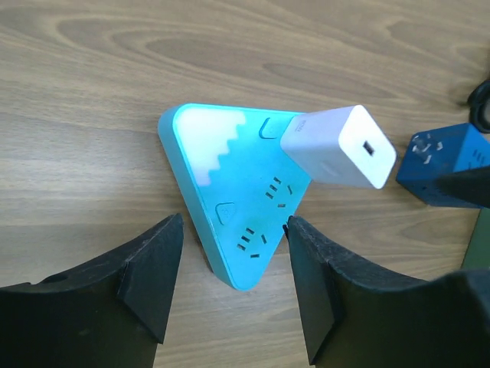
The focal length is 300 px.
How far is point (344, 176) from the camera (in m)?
0.203
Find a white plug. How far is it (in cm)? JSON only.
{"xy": [339, 145], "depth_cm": 17.1}
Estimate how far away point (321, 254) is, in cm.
9.4
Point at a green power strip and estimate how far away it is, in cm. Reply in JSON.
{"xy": [477, 258], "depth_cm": 33.8}
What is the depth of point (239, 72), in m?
0.247
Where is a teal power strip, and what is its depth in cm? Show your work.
Location: (242, 188)
Opposite edges: (228, 106), (251, 287)
Size in the image = √((251 − 228)² + (287 − 106)²) = 182 px
Real size ≈ 12.6 cm
Depth = focal length × real size / size in the image = 300 × 12.6 / 182 = 20.8 cm
